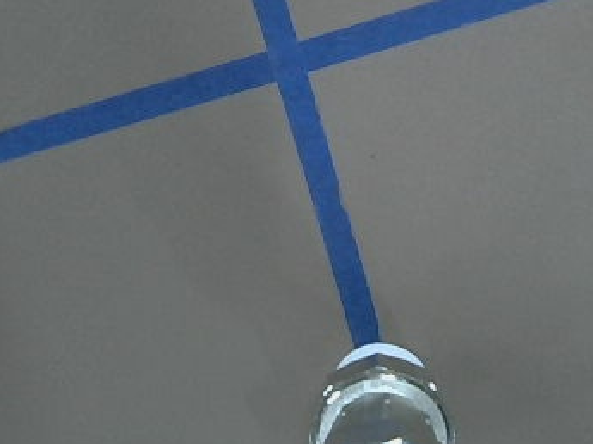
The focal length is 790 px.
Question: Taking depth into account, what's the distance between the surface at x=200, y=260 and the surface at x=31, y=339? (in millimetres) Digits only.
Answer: 64

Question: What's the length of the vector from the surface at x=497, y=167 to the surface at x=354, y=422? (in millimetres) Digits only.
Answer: 92

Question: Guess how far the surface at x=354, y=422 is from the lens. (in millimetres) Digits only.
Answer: 207

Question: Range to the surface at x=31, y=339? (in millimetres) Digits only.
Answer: 271

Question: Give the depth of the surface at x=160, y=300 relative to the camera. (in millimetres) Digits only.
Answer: 264

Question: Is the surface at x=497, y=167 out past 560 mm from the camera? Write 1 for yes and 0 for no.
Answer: 0

